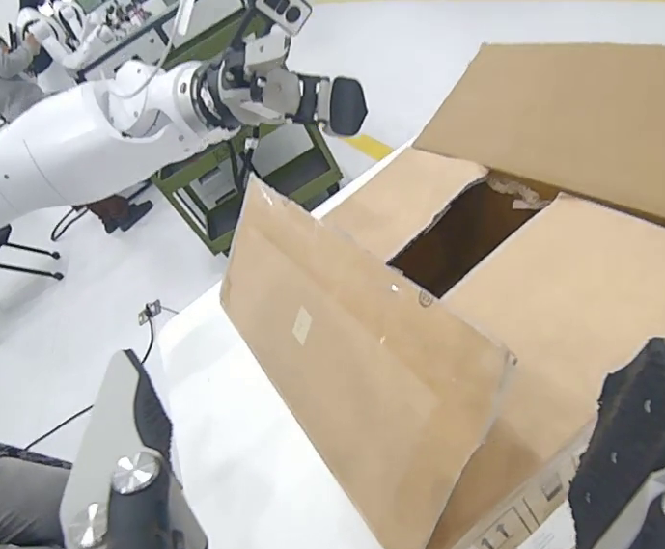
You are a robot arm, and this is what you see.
Of the spot at (x=13, y=358) and the spot at (x=378, y=307), which sits deeper in the scene?
The spot at (x=13, y=358).

What depth would a depth sensor at the camera report for the spot at (x=281, y=238)? Report lengths in centimetres.
~33.6 centimeters.

What's the depth of the spot at (x=302, y=349) in this frame? Report lengths in centimetres.
~29.1 centimeters.

depth from camera for the spot at (x=537, y=285)
Report lengths in centimetres.
~26.2 centimeters.

From where this photo was taken, how far away is the spot at (x=580, y=166)? Report lengths in centimetres.
~29.0 centimeters.

